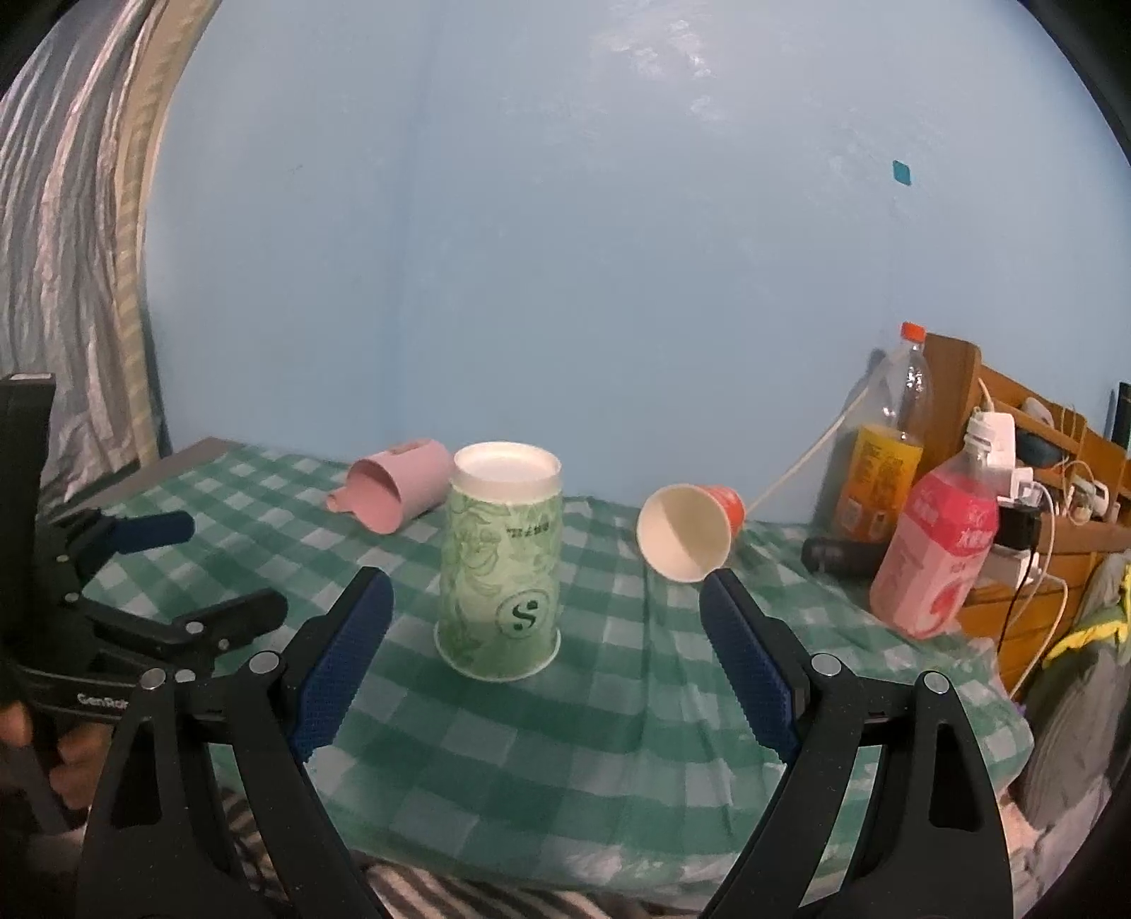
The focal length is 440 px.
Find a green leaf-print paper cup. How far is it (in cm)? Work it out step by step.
Position in the image: (496, 630)
Opposite edges: (442, 560), (557, 562)
Size in pixels = √((557 - 442)² + (562 - 560)²) = 115 px
True size ≈ 6.5 cm
Distance from the camera = focal length × true size / size in pixels = 440 × 6.5 / 115 = 24.9 cm
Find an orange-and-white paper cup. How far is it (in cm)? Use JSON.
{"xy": [689, 528], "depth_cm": 40.2}
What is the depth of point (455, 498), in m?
0.23
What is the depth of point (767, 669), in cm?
7.1
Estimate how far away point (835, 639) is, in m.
0.28
